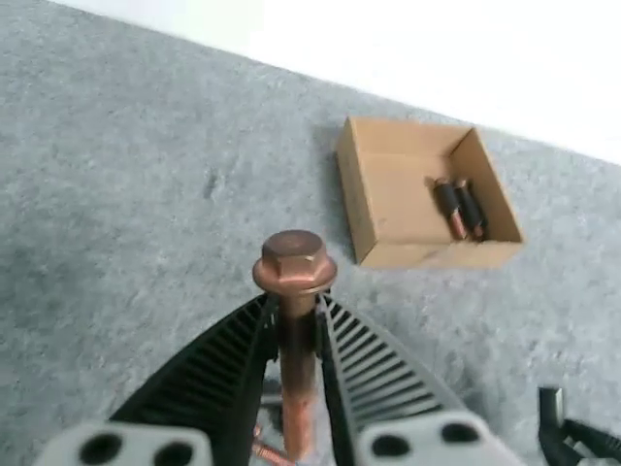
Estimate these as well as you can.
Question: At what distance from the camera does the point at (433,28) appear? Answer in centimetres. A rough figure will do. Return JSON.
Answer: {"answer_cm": 47}

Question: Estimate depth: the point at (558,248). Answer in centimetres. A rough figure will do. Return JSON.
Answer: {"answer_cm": 47}

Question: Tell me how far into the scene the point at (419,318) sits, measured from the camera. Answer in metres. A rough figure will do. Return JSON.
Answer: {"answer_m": 0.39}

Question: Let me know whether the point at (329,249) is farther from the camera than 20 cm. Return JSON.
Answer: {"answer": true}

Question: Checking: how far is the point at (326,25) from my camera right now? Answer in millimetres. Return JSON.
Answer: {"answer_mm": 488}

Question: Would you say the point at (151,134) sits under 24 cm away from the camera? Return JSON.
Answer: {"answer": false}

